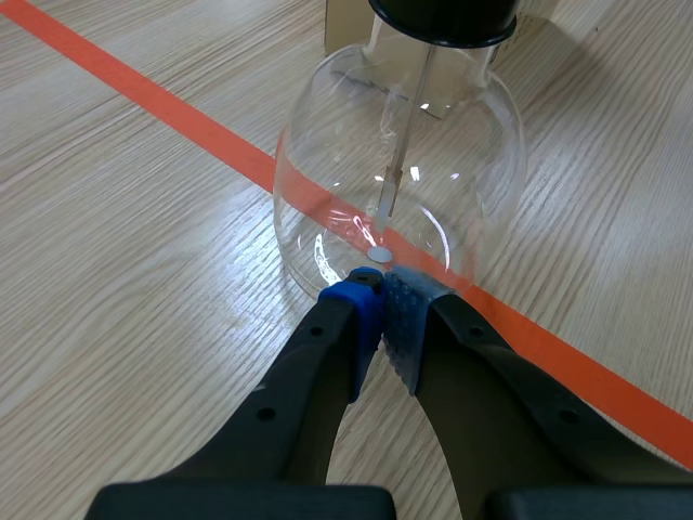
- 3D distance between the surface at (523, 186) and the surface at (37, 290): 0.25 m
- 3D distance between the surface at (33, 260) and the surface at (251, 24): 0.21 m
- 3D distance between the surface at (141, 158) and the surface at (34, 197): 0.05 m
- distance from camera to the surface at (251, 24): 0.30 m
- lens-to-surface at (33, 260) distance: 0.19 m
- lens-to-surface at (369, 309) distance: 0.11 m
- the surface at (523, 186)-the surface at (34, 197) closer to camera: the surface at (34, 197)
